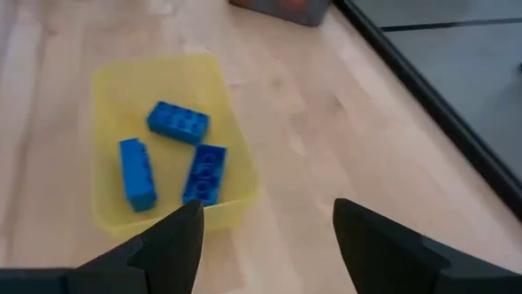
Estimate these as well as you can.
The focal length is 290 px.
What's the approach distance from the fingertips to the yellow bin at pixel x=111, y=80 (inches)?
8.2 inches

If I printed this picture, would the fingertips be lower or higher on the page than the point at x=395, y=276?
higher

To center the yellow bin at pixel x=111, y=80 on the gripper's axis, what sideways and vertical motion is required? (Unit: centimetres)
left 14.4 centimetres, up 3.1 centimetres

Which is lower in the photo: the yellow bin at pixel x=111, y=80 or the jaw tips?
the jaw tips

